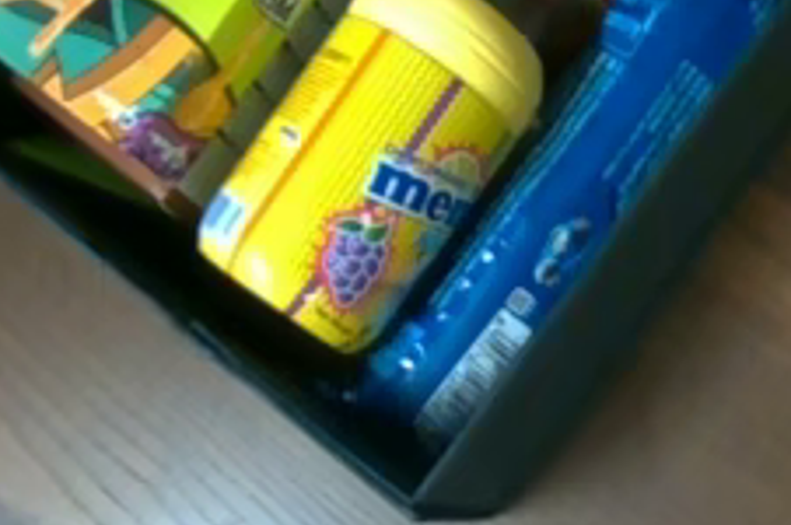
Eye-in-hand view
The physical width of the yellow can at column 386, row 141 comes out to 5 centimetres.
Along the camera's viewing axis, the yellow can at column 386, row 141 is 28 centimetres out.
The actual distance between the blue packet at column 698, row 1 and the yellow can at column 386, row 141 is close to 9 centimetres.
